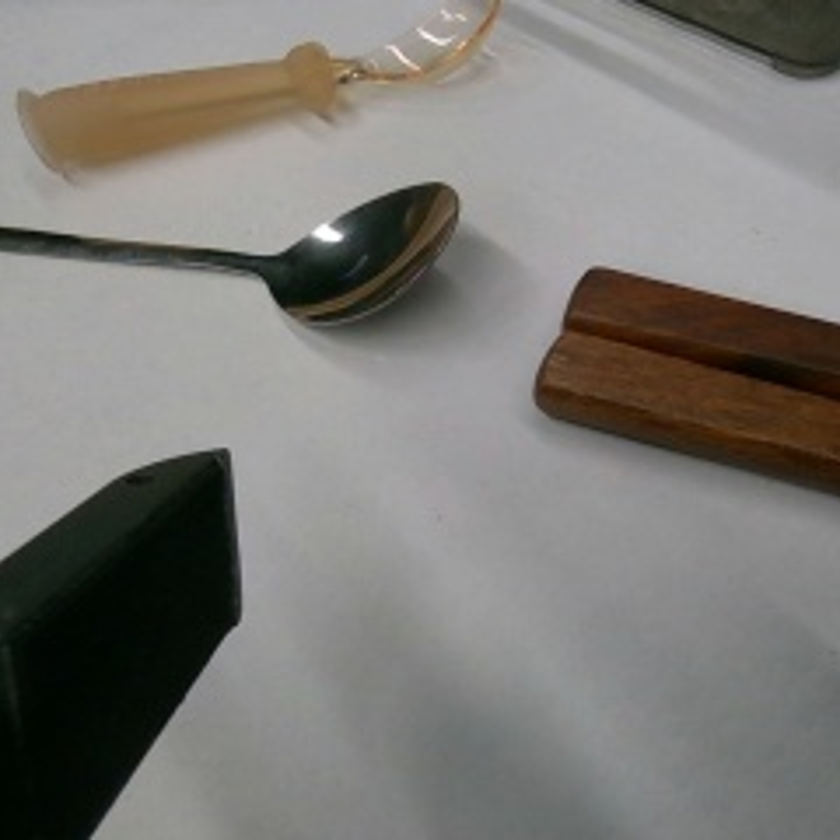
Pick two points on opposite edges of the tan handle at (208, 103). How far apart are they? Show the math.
True span ≈ 7.8 cm
Edges: (29, 134), (336, 81)
Span in pixels = √((336 − 29)² + (134 − 81)²) = 312 px
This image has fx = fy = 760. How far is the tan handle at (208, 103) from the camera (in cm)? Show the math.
Depth = focal length × true span / span in pixels = 760 × 7.8 / 312 = 19.0 cm
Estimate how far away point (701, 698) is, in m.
0.11
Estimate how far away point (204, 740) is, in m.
0.12
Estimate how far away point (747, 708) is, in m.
0.11
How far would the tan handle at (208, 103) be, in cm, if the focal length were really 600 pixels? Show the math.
Depth = focal length × true span / span in pixels = 600 × 7.8 / 312 = 15.0 cm
